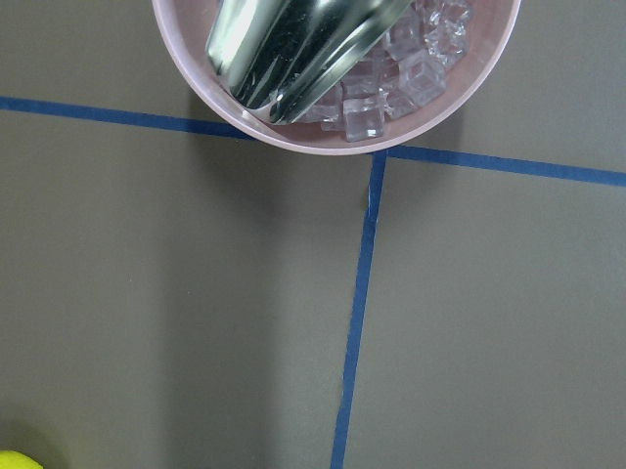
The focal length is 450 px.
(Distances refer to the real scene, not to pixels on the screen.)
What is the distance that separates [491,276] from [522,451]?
5.62 inches

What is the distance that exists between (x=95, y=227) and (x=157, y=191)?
0.058m

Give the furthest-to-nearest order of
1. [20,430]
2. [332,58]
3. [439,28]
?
[20,430]
[439,28]
[332,58]

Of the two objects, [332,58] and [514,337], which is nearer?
[332,58]

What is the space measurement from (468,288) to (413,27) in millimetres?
192

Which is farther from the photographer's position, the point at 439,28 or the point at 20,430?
the point at 20,430

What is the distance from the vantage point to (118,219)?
1.161 feet

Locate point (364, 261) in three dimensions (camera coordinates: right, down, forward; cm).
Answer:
(3.9, 2.2, 34.9)

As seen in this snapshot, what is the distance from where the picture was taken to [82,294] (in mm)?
359

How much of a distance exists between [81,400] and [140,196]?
0.172 m

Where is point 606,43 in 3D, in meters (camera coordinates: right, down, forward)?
(0.216, -0.140, 0.332)

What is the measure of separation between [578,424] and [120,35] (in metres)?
0.465

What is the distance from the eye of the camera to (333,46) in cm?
26.3

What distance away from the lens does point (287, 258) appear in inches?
13.83

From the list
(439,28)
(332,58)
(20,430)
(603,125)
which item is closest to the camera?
(332,58)

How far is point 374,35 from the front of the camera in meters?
0.255

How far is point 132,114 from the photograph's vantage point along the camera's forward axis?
1.141 feet

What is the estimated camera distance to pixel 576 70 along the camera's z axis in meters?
0.334

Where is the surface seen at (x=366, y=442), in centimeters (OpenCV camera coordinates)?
(4.1, 16.6, 35.9)

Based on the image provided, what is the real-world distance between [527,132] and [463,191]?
0.212 ft

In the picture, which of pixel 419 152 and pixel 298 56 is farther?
pixel 419 152

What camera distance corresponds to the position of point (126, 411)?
1.196ft

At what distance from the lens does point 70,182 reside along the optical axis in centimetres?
35.3
